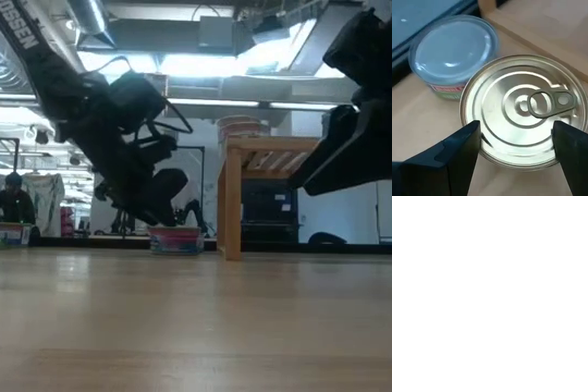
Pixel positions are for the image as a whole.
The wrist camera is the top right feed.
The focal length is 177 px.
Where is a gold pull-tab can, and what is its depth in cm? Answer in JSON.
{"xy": [524, 114], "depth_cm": 11.3}
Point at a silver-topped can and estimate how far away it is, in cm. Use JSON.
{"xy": [455, 52], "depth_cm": 16.0}
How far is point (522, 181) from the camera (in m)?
0.133
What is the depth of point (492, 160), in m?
0.103
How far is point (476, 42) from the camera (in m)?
0.162
